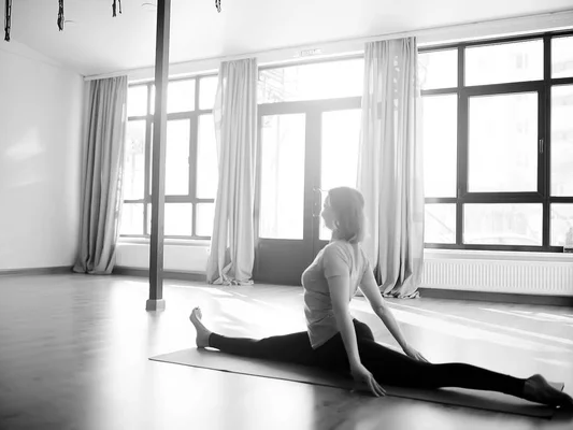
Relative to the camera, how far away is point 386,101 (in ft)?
21.0

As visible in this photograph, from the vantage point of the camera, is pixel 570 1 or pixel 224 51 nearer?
pixel 570 1

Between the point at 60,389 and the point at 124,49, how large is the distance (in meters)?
6.31

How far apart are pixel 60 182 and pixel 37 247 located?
3.60 feet

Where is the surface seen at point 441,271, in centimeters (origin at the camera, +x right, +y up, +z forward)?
(174, -63, 615)

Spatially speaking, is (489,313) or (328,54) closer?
(489,313)

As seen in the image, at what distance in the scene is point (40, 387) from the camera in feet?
7.26

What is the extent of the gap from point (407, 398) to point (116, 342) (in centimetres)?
181

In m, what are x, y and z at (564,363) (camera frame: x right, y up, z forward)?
(1.48, -0.79, 2.94)

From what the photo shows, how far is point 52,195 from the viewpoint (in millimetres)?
8278

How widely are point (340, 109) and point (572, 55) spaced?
2652mm

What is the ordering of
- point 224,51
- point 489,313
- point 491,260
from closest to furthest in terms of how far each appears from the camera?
point 489,313 → point 491,260 → point 224,51

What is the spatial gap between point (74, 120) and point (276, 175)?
12.0 ft

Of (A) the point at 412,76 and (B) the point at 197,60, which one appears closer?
(A) the point at 412,76

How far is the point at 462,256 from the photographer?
6.15m

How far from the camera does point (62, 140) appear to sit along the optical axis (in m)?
8.49

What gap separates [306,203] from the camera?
7159mm

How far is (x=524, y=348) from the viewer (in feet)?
10.9

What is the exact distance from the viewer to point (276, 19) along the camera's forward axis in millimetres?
6323

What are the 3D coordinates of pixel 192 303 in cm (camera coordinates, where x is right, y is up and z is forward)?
(-88, -83, 511)

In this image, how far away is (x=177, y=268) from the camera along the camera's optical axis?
786cm

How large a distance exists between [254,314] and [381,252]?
227 cm

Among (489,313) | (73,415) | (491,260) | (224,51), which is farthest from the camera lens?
(224,51)
